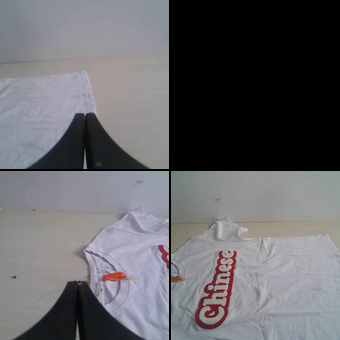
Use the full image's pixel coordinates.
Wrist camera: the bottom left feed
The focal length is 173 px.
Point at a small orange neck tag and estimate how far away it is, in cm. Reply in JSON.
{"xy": [114, 276], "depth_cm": 36.9}
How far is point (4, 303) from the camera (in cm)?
32.3
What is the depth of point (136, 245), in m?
0.49
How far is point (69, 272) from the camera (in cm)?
39.3
